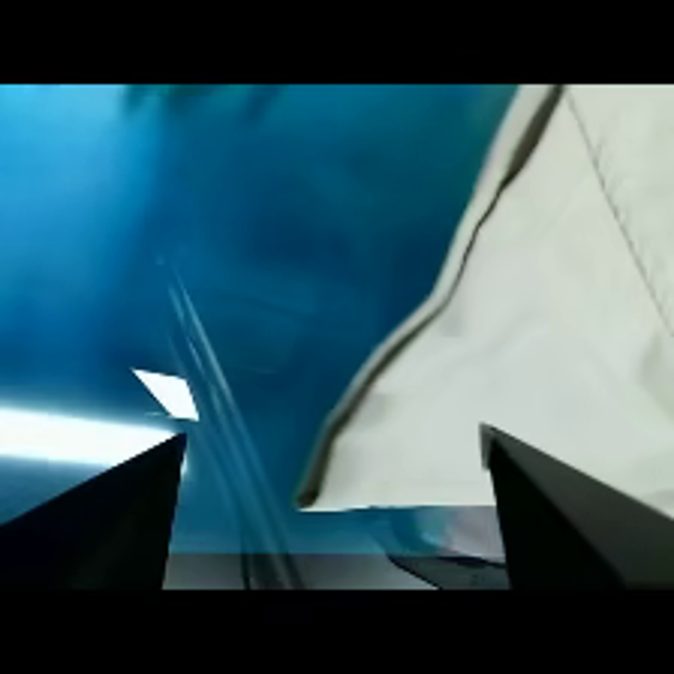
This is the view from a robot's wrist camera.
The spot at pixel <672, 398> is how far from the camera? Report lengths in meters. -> 0.249
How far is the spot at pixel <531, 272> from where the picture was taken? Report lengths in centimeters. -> 20.9
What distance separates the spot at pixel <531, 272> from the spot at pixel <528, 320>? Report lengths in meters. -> 0.015
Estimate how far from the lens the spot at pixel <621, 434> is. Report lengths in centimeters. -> 25.4
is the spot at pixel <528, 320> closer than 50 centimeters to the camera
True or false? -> true
